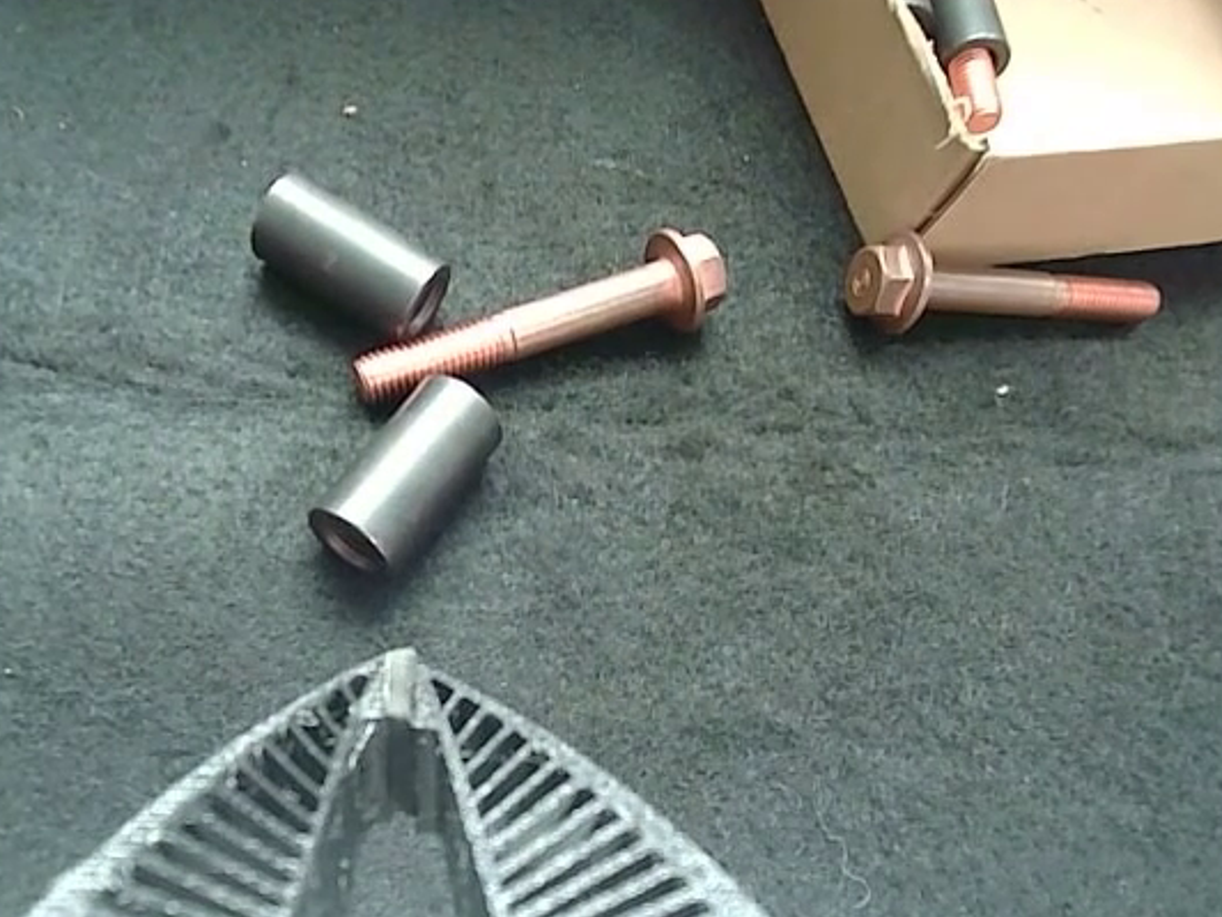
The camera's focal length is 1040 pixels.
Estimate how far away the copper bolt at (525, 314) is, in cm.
22.8
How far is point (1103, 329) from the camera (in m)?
0.264
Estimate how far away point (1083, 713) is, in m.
0.223
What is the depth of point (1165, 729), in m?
0.225
